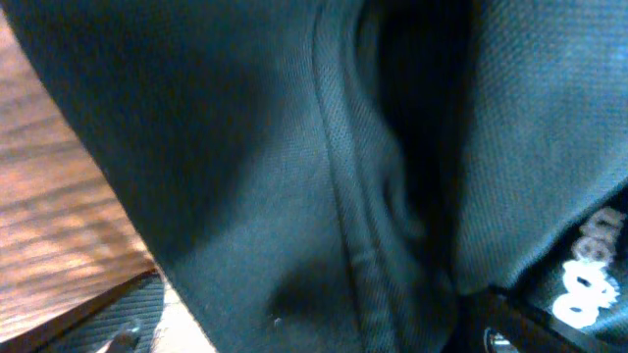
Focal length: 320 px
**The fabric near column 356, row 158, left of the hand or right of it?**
right

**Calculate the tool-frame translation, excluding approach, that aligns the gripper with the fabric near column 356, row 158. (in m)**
right 0.012; up 0.039

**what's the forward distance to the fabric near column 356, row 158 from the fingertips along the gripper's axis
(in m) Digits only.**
0.009

